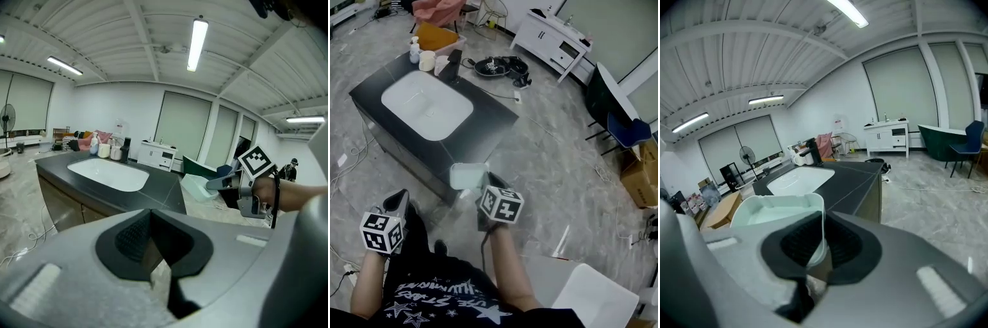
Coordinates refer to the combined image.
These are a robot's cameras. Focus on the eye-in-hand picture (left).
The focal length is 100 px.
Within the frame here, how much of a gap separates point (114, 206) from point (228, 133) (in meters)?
3.78

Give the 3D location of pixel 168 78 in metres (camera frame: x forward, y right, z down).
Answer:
(2.404, 0.233, -2.618)

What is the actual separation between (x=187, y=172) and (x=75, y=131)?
4.71m

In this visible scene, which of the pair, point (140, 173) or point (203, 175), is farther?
point (203, 175)

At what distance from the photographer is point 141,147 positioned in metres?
2.61

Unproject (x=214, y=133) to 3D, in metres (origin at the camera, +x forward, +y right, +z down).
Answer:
(3.012, 1.684, -1.015)

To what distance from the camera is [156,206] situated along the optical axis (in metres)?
0.32

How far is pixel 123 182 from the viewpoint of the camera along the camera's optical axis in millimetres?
398

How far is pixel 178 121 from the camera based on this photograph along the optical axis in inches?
119.79

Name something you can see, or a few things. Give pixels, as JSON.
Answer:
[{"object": "tub", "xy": [195, 189]}]

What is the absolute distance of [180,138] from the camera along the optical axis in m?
3.16

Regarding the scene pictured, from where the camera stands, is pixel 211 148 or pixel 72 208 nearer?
pixel 72 208

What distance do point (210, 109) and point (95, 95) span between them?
13.983 feet

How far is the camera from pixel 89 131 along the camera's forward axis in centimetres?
299.7

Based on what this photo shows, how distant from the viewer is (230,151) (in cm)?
305.9

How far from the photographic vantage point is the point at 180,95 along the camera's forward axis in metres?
2.84

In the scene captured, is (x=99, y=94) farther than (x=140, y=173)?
Yes

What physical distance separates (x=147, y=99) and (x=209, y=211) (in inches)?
137.35
